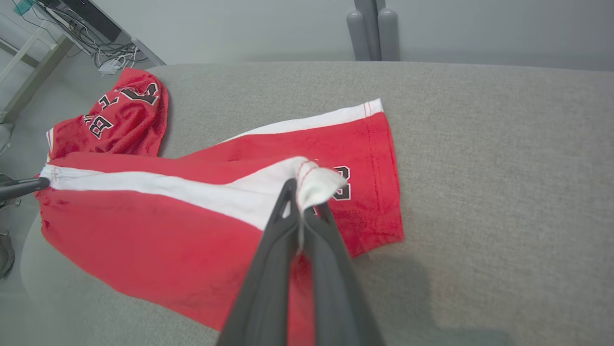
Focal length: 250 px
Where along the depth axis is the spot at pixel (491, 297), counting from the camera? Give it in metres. 0.16 m
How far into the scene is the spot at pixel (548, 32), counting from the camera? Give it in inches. 16 in
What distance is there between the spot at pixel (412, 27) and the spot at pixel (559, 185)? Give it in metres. 0.46 m
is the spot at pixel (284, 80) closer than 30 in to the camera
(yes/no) yes
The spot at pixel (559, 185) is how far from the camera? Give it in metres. 0.18 m
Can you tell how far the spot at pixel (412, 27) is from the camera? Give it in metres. 0.51 m
